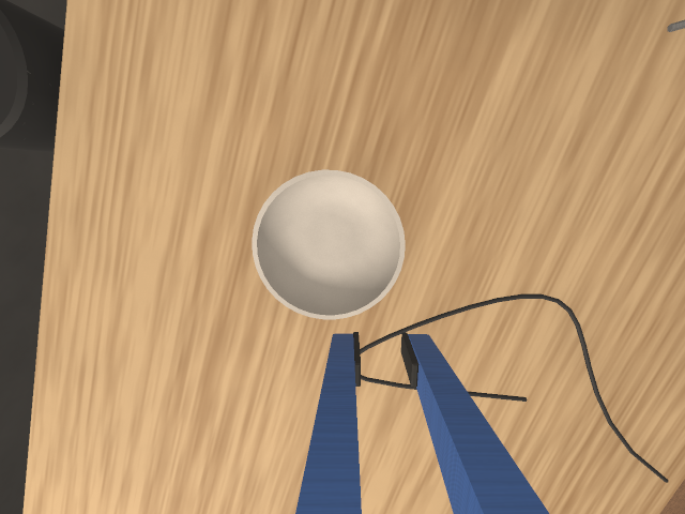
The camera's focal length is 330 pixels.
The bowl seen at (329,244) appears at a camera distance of 221 mm.
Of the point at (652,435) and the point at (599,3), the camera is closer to the point at (599,3).
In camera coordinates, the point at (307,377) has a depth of 251 mm.
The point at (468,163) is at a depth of 212 mm.
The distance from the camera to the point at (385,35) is 194 mm.
